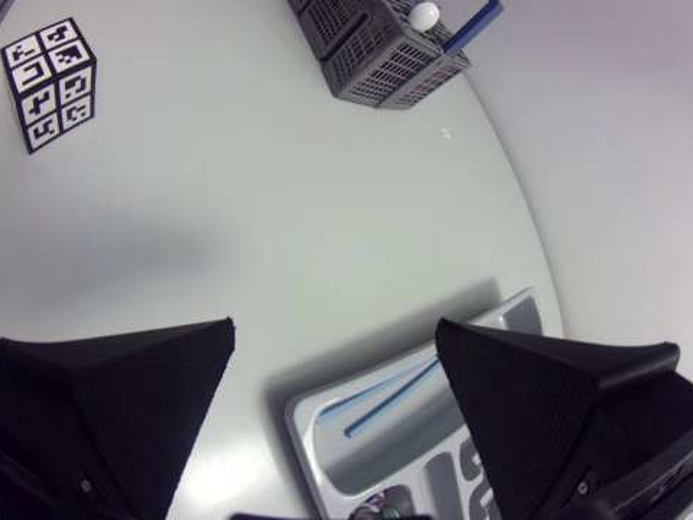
[request] distance from camera to point (96, 156)? Measure in centimeters.
[reply] ~17.1 cm
[request] How much farther into the scene does point (347, 318) lie than point (210, 266)? Measure in centimeters.
[reply] ~5.7 cm
[request] Tell me the distance from the viewpoint to point (207, 241). Measure in centimeters.
[reply] ~21.2 cm
[request] Okay, point (306, 110) versus point (500, 101): which one's closer to the camera?
[reply] Point (306, 110)
[request] what depth is point (129, 29) at
Measure in centimeters.
[reply] ~20.0 cm
